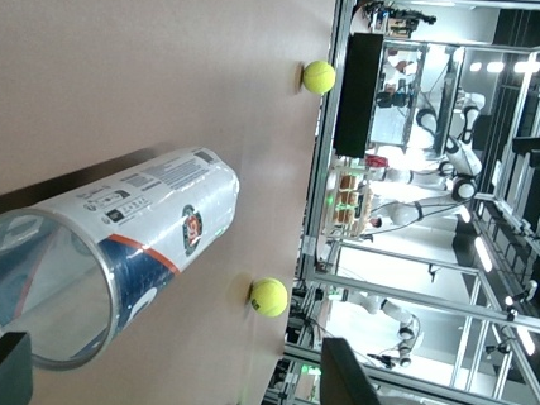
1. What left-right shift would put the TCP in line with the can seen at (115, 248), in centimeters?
left by 3 cm
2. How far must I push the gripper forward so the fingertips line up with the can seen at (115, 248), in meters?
0.06 m
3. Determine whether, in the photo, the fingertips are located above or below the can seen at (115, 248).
below
